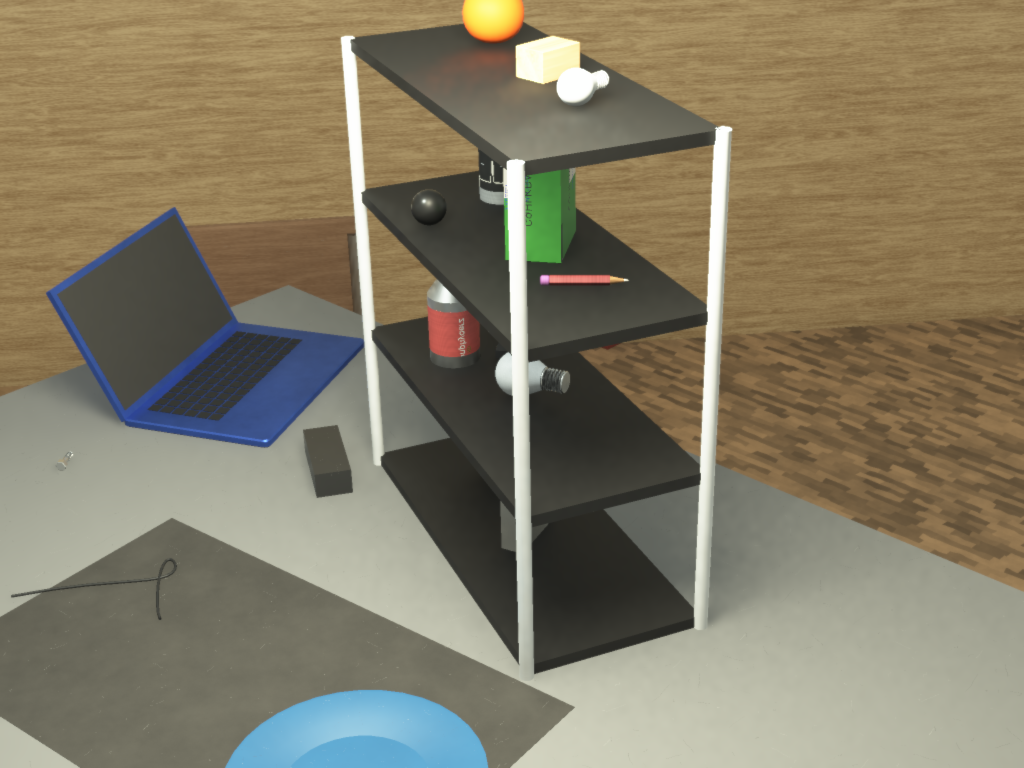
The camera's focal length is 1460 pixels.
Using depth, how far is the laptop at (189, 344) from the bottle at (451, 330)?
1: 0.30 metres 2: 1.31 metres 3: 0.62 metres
3
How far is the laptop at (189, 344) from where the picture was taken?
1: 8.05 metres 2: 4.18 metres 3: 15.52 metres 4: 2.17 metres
4
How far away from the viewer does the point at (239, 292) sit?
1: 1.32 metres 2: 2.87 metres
2
